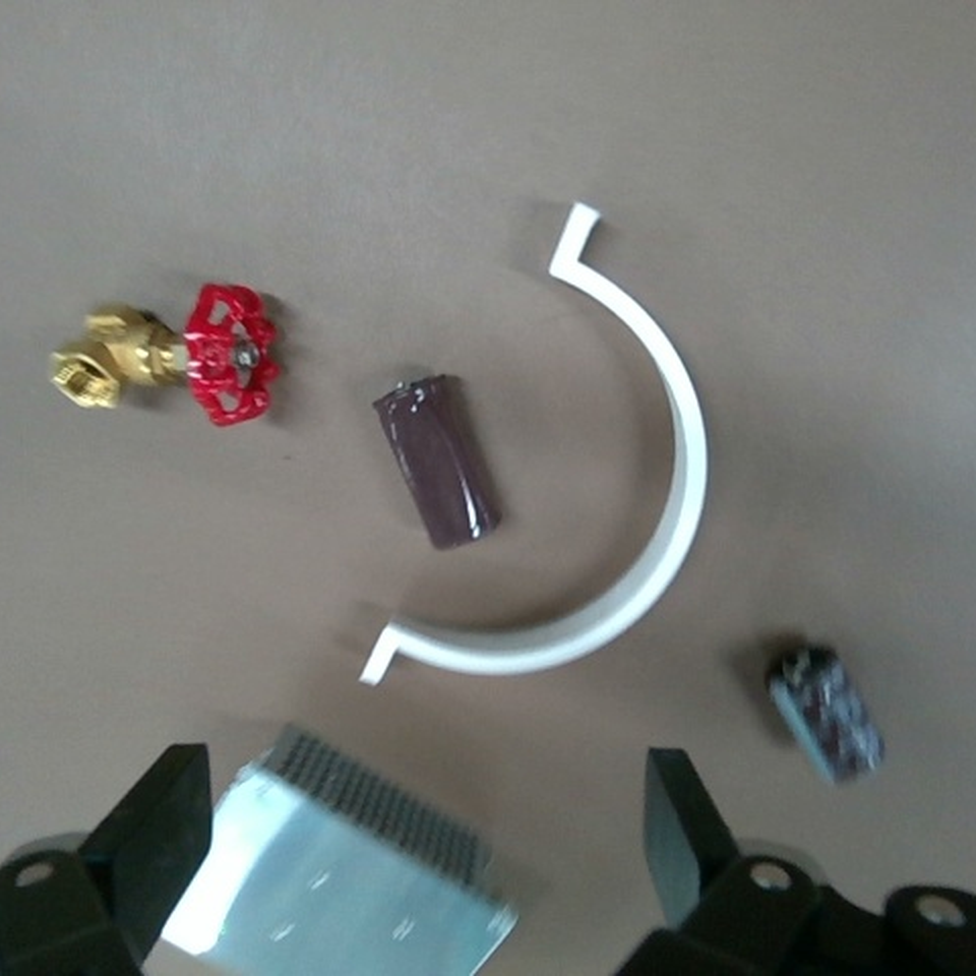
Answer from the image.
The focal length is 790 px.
- Set the gripper width for the dark brown cylindrical electrolytic capacitor located at (421, 411): how wide is it? A rough figure will do.
- 1 inch.
- Set the gripper width for the smaller dark capacitor located at (810, 686): how wide is it? A rough figure will do.
- 1 inch.
- Whats the length of the smaller dark capacitor located at (810, 686)
A rough figure will do.
- 2 inches.
